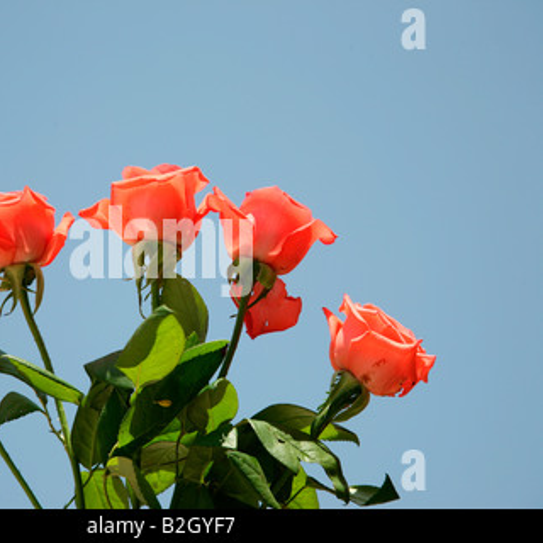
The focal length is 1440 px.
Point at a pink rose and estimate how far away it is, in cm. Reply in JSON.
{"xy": [151, 206], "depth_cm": 84.4}
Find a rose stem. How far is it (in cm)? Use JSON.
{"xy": [58, 403], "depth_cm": 86.8}
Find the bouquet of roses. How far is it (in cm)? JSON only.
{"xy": [158, 358], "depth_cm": 79.1}
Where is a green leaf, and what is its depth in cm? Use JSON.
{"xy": [19, 370], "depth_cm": 82.1}
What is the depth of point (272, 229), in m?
0.864
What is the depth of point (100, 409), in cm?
85.1
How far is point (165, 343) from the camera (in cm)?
78.6
